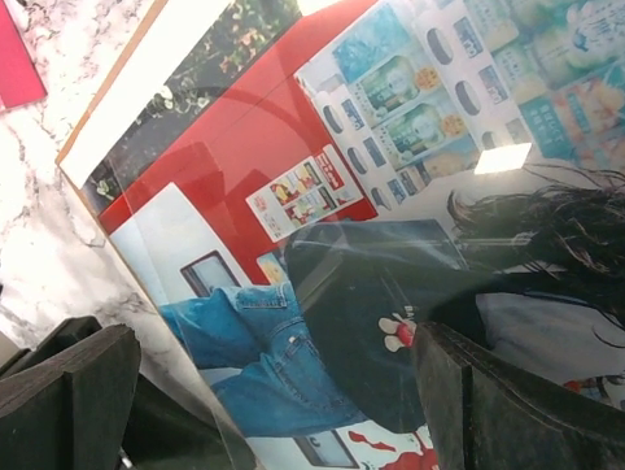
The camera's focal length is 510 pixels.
Range to the spot at pixel column 239, row 464 in inches?
10.9 in
What's the depth of the spot at pixel column 317, row 429 in this frame in inches?
8.2 in
Could you work out the distance between the spot at pixel column 317, row 429 and the spot at pixel column 183, row 297 in inches?
3.2 in
Taking depth into account, what's the distance between the spot at pixel column 239, row 464 and the spot at pixel column 448, row 374 in inches?
7.8 in
For this image, is the camera closer to the spot at pixel column 448, row 374 or not, when compared with the spot at pixel column 245, row 387? True or false?
true
